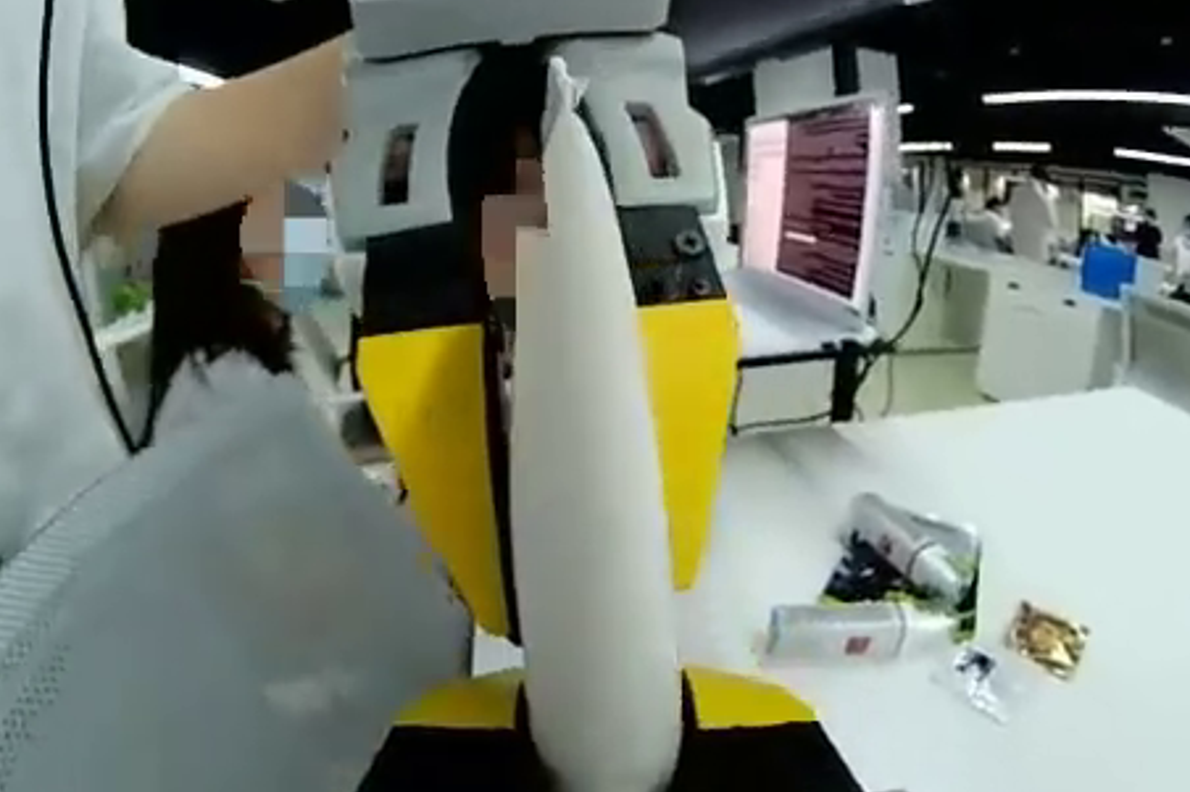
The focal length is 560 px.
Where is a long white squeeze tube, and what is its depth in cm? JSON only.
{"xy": [583, 585], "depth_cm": 7.3}
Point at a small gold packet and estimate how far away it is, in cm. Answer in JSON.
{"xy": [1051, 640], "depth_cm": 27.6}
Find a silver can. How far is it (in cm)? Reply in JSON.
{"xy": [917, 545], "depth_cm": 35.6}
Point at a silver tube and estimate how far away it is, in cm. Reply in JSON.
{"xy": [846, 632], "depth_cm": 30.0}
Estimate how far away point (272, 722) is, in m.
0.20
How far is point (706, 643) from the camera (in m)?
0.34
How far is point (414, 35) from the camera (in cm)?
10.1
